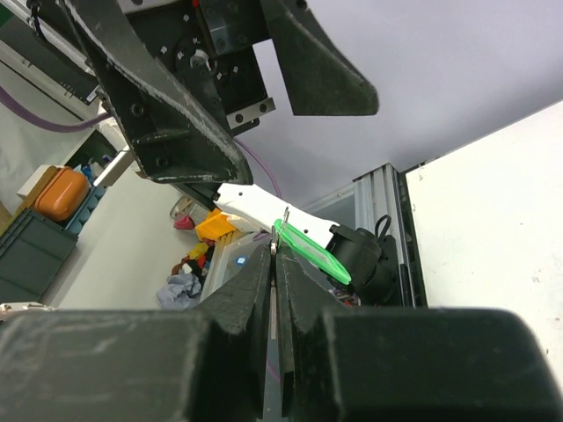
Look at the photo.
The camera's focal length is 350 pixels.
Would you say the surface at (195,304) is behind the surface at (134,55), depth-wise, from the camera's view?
Yes.

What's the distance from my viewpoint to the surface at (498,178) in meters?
0.541 m.

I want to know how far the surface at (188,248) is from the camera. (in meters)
2.878 m.

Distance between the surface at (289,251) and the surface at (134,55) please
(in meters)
0.111 m.

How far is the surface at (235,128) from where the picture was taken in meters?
0.233 m.

